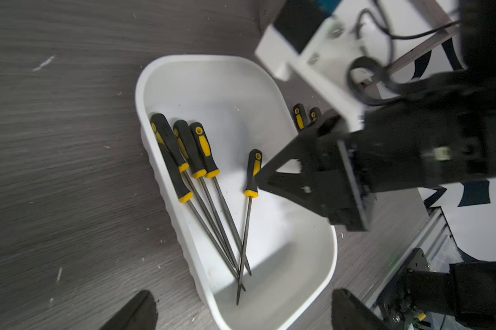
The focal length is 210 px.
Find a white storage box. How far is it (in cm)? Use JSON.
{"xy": [211, 90], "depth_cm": 25.4}
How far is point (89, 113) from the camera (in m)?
0.201
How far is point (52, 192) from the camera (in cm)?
17.4
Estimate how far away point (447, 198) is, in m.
0.588
